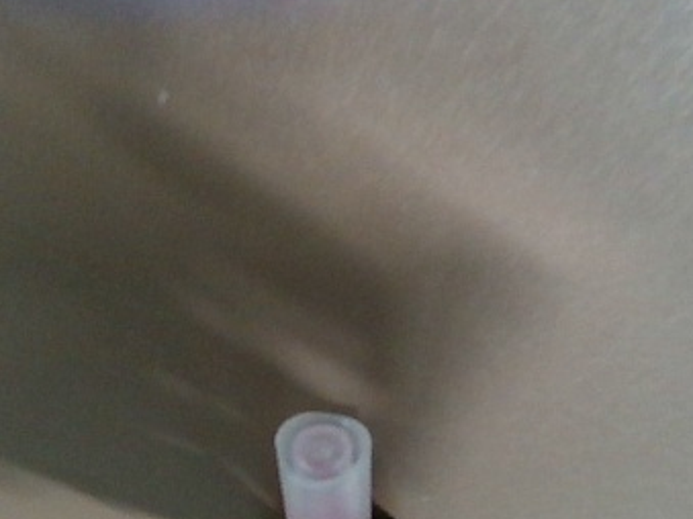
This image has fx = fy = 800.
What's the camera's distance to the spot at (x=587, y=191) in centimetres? about 9.7 cm
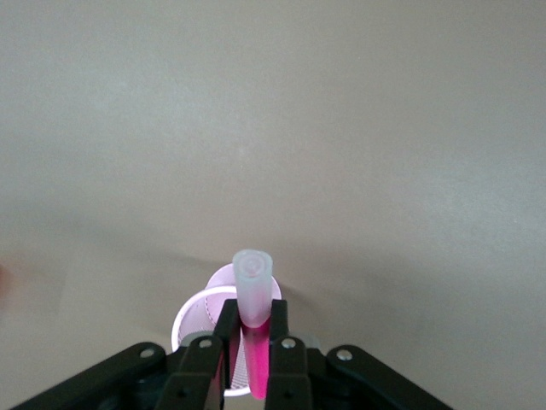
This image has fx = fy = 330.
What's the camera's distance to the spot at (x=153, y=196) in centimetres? about 34.7 cm
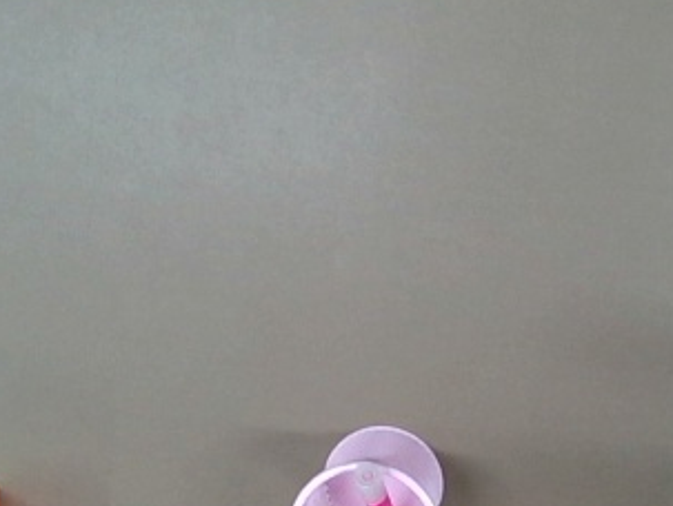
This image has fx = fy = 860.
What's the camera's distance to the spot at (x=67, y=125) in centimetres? about 60.1 cm
